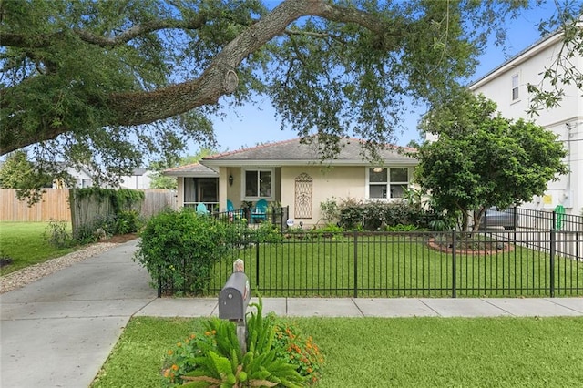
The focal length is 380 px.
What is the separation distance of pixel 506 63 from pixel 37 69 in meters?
19.4

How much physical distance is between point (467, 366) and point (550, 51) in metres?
16.7

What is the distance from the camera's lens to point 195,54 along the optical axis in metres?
9.95

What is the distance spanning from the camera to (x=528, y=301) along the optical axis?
648cm

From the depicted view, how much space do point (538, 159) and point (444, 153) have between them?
2740 mm

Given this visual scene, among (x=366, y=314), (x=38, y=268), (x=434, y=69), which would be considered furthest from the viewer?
(x=38, y=268)

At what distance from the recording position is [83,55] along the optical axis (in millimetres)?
5918

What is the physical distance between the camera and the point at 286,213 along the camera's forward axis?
15.7 m

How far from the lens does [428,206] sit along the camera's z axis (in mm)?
15359

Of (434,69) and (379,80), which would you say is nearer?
(434,69)

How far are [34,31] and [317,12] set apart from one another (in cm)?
477

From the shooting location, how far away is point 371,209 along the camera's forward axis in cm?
1498

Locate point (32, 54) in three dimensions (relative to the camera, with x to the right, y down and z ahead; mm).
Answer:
(-4665, -2517, 6793)

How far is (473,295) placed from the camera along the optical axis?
22.6 feet

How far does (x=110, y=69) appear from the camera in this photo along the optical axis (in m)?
6.81

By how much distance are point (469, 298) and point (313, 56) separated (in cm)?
679

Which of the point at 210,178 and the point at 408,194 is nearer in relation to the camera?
the point at 408,194

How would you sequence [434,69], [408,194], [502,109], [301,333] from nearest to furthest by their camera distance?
[301,333], [434,69], [408,194], [502,109]

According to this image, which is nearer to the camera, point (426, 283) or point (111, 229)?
point (426, 283)

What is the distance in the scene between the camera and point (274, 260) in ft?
32.0

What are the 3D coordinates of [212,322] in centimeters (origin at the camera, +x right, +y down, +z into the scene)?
(-77, 126, 368)

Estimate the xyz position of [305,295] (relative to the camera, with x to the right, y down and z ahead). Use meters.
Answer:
(0.25, 1.82, 6.77)

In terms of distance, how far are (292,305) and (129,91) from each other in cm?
504
